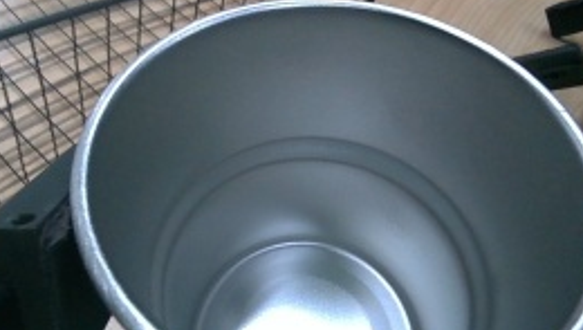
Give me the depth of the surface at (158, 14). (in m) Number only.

0.296

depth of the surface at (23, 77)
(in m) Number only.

0.246

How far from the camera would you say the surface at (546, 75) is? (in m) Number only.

0.278

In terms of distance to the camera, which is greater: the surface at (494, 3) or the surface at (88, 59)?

surface at (494, 3)

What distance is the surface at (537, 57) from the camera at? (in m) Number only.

0.280

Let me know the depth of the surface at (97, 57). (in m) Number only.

0.263

